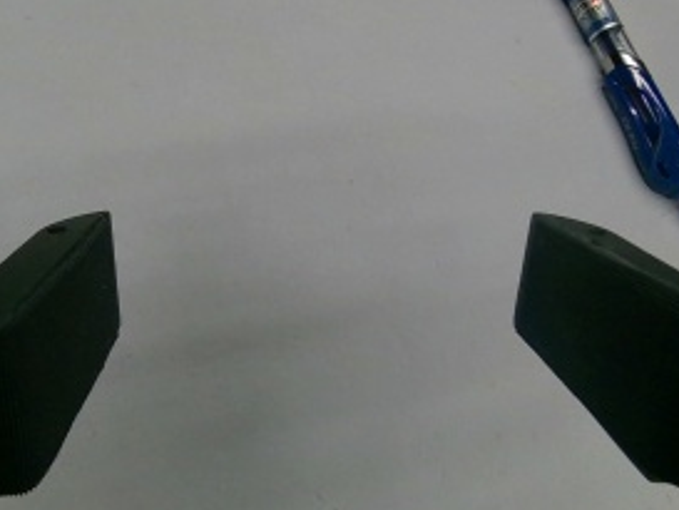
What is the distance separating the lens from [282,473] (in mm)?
139

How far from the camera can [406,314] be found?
160 mm

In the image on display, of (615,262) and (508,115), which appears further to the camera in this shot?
(508,115)

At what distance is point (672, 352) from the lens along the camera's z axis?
0.079 m

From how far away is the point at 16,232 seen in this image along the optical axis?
5.62 inches

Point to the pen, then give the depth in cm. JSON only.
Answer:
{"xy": [635, 90], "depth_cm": 19.7}

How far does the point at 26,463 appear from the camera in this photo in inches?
2.67

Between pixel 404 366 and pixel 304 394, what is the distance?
0.096ft

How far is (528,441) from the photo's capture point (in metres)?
0.156

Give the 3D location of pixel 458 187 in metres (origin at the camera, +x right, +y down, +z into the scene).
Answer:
(0.038, -0.022, 0.178)

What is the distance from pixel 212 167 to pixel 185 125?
17mm

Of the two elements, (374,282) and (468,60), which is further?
(468,60)

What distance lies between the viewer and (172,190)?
0.515 feet

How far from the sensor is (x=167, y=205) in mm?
155

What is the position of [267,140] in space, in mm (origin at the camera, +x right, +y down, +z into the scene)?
(-23, -37, 169)

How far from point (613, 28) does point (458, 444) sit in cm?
15.8

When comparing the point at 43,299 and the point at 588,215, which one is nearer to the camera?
the point at 43,299
